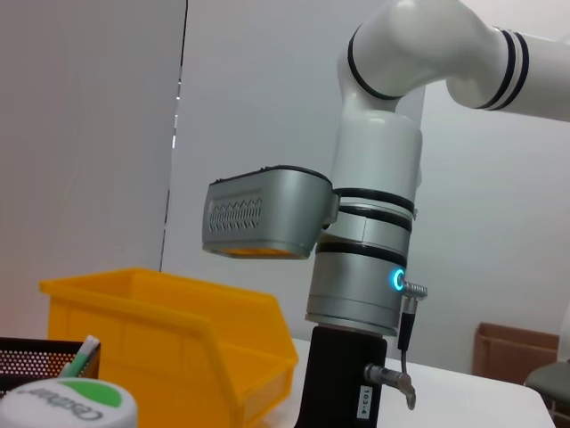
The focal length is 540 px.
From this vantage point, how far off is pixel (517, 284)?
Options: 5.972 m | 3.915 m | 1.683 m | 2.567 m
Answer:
2.567 m
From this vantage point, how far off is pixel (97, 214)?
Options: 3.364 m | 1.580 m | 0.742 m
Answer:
0.742 m
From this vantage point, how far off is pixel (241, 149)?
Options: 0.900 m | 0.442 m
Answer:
0.900 m
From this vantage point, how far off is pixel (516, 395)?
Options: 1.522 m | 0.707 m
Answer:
0.707 m
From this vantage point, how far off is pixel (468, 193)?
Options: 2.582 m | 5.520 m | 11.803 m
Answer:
2.582 m
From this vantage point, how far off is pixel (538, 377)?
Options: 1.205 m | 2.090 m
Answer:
2.090 m
